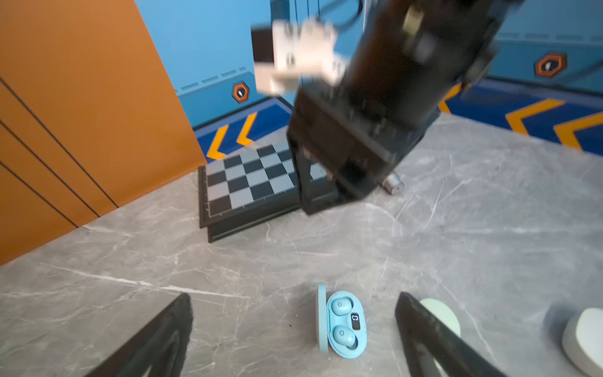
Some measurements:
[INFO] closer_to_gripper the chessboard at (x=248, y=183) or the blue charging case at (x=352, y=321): blue charging case
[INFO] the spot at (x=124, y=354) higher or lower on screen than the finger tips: lower
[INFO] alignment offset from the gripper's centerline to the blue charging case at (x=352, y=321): 6.5 cm right, 13.6 cm down
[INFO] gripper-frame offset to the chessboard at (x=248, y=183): 7.7 cm left, 8.0 cm down, 27.6 cm forward
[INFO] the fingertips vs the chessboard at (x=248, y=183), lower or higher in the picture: lower
